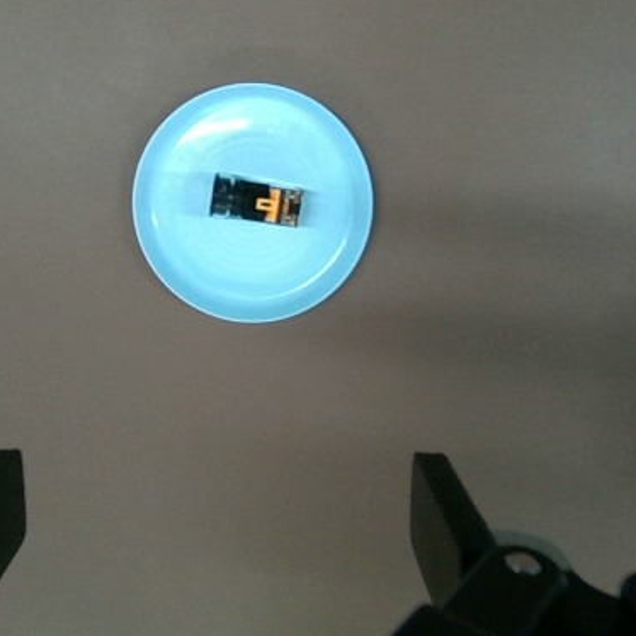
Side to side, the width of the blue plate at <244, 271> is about 186 mm.
